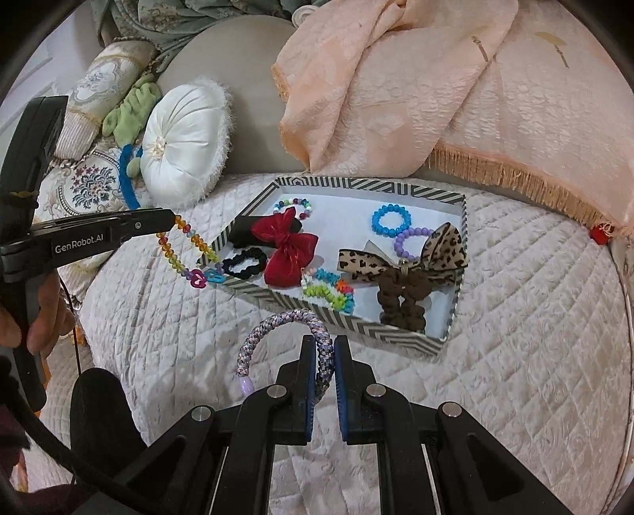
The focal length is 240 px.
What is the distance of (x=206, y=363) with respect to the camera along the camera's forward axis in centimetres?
25.4

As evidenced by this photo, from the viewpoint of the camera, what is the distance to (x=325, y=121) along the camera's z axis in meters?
0.39

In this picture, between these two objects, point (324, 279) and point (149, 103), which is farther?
point (149, 103)

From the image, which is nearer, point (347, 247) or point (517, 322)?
point (517, 322)

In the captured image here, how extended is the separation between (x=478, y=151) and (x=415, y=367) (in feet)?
1.10

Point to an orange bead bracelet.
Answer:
[186,254]

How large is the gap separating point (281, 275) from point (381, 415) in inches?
9.52

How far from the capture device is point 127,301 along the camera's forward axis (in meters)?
0.38

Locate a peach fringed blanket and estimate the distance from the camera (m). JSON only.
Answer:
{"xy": [436, 91], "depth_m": 0.254}

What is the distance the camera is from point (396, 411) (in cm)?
6.3

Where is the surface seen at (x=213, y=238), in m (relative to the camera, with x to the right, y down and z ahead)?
(-0.202, -0.081, 0.433)

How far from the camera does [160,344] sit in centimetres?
28.5

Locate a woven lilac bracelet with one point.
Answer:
(277,333)

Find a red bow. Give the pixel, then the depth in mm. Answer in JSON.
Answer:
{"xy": [289, 246], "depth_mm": 306}

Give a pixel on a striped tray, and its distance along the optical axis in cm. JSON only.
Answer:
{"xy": [396, 341], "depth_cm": 21.3}

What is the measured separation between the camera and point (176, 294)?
13.69 inches

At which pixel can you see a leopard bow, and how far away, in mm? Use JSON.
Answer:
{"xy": [403, 265], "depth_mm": 252}

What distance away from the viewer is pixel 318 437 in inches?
7.10

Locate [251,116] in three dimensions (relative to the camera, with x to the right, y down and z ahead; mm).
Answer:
(-170, -416, 498)

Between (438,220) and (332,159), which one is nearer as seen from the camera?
(438,220)

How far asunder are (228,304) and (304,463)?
0.712ft

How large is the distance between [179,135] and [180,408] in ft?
1.92

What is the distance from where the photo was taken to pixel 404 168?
15.03 inches
